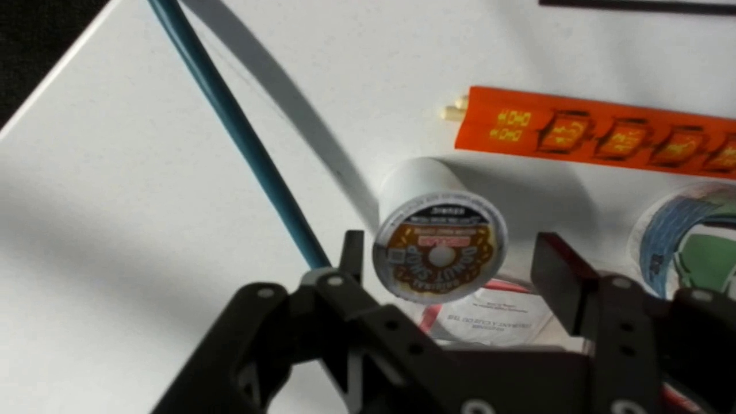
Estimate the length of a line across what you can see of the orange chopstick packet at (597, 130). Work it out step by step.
Physical span ≈ 2.7 cm
Edges: (594, 163), (601, 102)
Span in pixels = √((601 − 594)² + (163 − 102)²) = 61 px
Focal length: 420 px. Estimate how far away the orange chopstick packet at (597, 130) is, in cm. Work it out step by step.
Distance = focal length × physical span / span in pixels = 420 × 2.7 / 61 = 18.6 cm
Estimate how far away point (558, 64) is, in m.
0.166
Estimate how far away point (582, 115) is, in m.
0.173
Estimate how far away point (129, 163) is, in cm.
17.5
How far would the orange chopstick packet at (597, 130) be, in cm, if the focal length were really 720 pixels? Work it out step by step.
Distance = focal length × physical span / span in pixels = 720 × 2.7 / 61 = 31.9 cm
